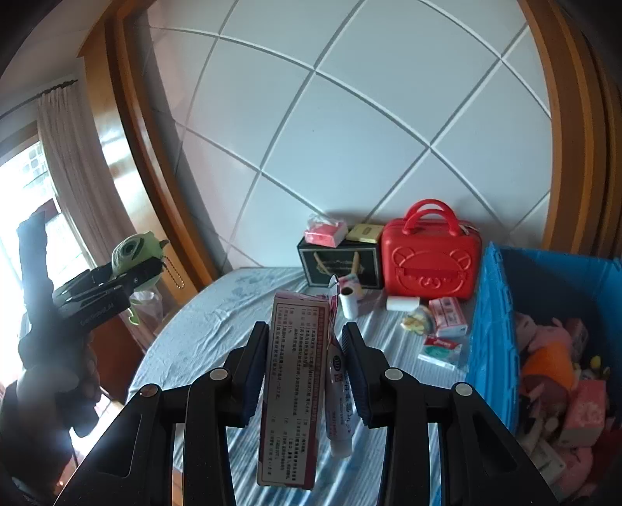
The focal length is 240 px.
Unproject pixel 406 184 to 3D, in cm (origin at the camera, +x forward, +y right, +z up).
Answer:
(68.9, 32.0, 26.1)

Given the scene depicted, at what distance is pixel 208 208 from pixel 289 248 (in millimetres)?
433

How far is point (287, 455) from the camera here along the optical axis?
74 millimetres

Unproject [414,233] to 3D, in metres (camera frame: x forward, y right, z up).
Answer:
(0.599, 0.294, 0.087)

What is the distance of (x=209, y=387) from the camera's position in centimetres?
6.8

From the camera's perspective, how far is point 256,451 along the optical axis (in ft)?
1.428

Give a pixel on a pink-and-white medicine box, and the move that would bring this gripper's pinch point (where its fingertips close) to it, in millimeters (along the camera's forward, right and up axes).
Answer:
(294, 389), offset (-37, -6, -16)

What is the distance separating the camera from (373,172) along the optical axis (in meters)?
0.709

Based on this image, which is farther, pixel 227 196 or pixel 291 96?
pixel 227 196

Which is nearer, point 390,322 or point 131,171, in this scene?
point 390,322

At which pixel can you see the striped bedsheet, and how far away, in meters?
[218,335], 0.812 meters

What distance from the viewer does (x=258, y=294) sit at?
0.965m

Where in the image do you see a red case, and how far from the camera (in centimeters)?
[430, 261], 59.4 centimeters

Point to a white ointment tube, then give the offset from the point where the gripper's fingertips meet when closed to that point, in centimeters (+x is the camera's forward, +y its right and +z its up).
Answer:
(338, 393), offset (-3.6, 1.3, -1.9)

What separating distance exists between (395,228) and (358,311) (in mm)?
285

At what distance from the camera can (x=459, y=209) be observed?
662 millimetres

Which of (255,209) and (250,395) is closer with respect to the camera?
(250,395)

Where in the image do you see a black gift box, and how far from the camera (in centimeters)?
(338, 261), 79.2 centimeters

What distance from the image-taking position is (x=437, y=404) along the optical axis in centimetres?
6.2

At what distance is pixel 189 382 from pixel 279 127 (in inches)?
35.50

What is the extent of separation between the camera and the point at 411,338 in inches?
23.69

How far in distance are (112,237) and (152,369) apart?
4.216 feet

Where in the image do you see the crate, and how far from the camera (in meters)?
(490, 335), 0.264 meters
